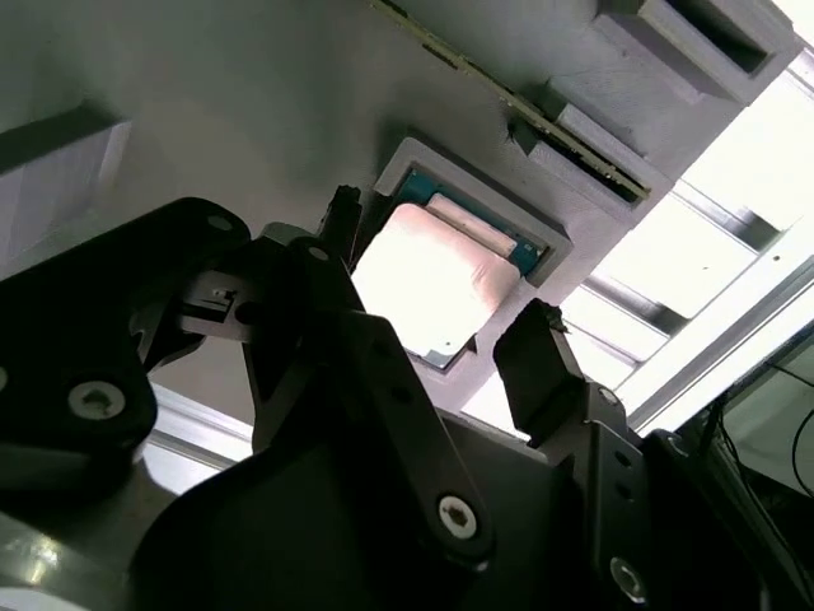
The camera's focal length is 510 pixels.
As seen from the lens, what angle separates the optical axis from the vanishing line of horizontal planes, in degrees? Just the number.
57
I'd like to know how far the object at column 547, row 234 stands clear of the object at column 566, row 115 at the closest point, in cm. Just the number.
1.3
